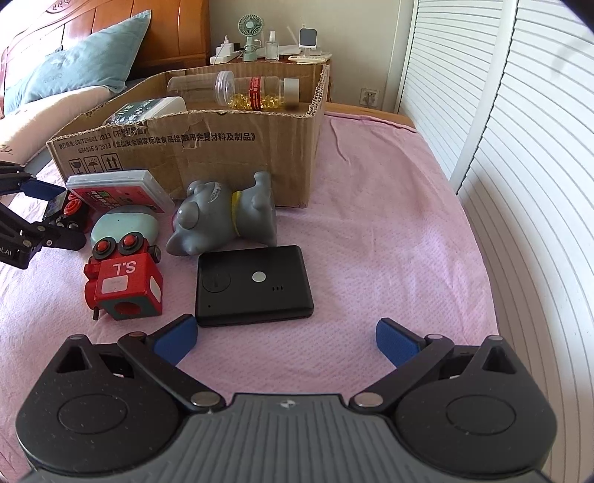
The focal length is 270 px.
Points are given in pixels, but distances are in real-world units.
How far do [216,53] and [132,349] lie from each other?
4.122 ft

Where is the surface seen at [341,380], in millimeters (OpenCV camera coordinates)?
(28, 65, 133)

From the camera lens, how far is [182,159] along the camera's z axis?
0.18 m

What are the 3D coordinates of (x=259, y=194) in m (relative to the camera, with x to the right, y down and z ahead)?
(-0.017, -0.037, 0.168)

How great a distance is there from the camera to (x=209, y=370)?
0.14m

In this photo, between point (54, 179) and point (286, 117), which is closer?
point (286, 117)

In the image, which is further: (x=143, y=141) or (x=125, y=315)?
(x=143, y=141)

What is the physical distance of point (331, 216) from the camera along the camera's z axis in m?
0.21

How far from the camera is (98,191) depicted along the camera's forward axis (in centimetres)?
17.7

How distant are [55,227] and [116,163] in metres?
0.07

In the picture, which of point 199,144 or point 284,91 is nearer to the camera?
point 199,144

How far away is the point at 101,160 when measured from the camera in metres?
0.19

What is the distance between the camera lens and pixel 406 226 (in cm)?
20.7

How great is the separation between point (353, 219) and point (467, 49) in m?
0.68

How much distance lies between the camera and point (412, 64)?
852mm

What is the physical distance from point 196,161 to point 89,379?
0.16m

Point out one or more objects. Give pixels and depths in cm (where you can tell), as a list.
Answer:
- flat clear case [118, 187]
- mint case [124, 226]: 17.3 cm
- blue pillow [81, 67]
- red toy train block [124, 280]: 13.8 cm

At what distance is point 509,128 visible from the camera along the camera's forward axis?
325mm
